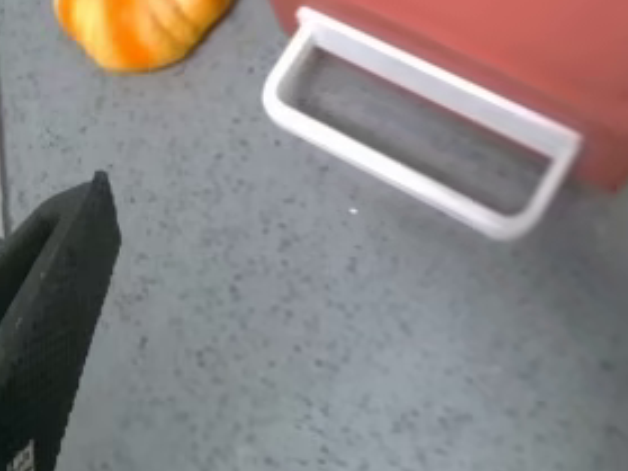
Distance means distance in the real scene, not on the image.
A straight line from the spot at (111, 404) to the spot at (262, 469) would be 3.5 inches long.
From the lens, the spot at (262, 469) is about 14.3 inches away.
Between the spot at (487, 269) and the spot at (73, 330), the one closer to the camera is the spot at (73, 330).
The distance between the lens and the spot at (248, 384) is 14.7 inches.
Looking through the camera, the spot at (111, 404) is about 15.1 inches away.
Straight-line distance, the spot at (248, 384) to the spot at (73, 330): 10.8 inches.
